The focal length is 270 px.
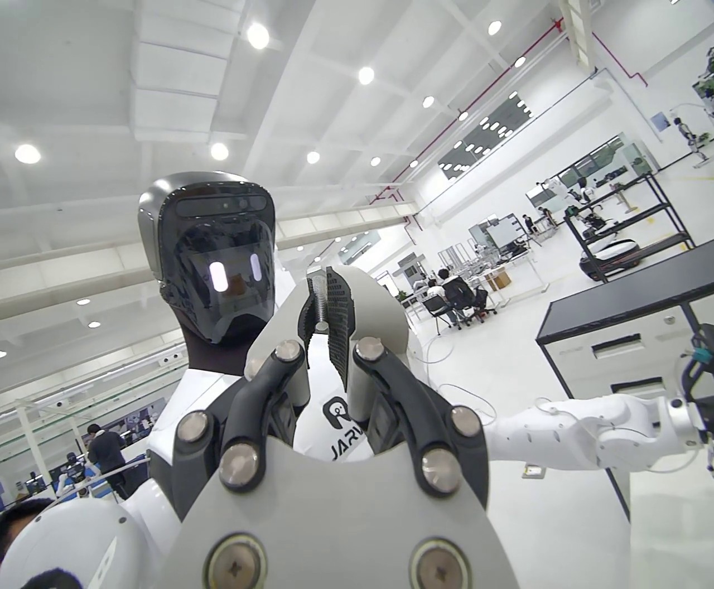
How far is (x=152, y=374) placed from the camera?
18.032ft

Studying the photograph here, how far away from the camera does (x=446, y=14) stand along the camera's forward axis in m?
3.813

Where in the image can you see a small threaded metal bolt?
[320, 300]

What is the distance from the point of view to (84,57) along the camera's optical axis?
7.847 ft

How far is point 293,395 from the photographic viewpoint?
8.5 cm

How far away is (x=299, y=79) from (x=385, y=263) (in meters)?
4.543

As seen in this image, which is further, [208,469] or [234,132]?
[234,132]

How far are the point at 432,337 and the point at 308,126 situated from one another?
4252 mm

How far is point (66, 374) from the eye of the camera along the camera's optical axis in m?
4.874

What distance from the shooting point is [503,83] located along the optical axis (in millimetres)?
5630

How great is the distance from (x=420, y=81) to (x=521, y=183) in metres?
3.212

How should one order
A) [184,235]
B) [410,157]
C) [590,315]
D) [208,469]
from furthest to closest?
[410,157] → [590,315] → [184,235] → [208,469]

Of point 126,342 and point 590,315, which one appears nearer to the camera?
point 590,315

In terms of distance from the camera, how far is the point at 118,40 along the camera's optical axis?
7.960ft

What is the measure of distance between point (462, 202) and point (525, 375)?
221.95 inches

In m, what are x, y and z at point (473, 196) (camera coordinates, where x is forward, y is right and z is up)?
(6.743, 3.342, 2.188)

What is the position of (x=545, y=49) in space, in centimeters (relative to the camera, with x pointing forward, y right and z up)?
(466.2, 391.7, 446.3)

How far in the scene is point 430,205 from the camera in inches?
300.27
